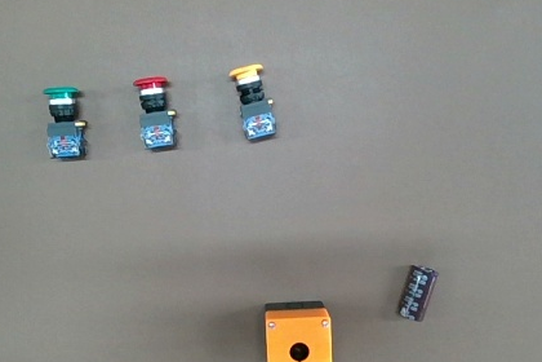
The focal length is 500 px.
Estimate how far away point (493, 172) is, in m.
0.592
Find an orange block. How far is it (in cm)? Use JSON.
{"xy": [298, 327], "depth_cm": 55.0}
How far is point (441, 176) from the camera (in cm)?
59.3
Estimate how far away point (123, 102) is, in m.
0.582
